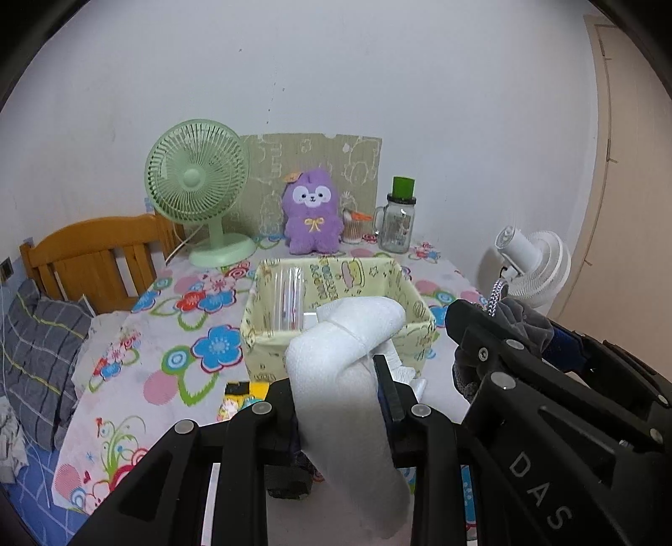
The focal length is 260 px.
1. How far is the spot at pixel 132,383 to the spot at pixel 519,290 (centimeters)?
97.5
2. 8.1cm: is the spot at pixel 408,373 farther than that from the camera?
Yes.
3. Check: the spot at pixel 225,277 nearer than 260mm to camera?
No.
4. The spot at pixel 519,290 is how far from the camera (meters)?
0.685
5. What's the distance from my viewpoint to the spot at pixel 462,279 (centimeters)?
53.7
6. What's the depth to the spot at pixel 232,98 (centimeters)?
47.5
